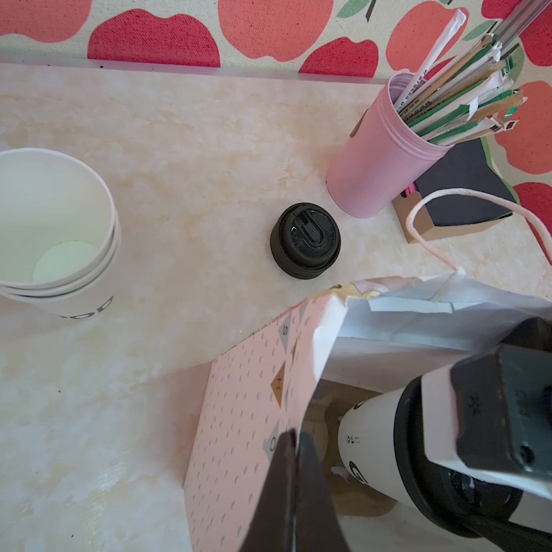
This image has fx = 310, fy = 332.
Determine the physical width of the loose black lid. (Unit: cm) Number only.
9.2
The loose black lid at [306, 242] and the cup at [370, 439]: distance? (Unit: cm) Number only.
21.8
How far into the scene is the loose black lid, counting from the camera? (Unit: cm) Number only.
38.3
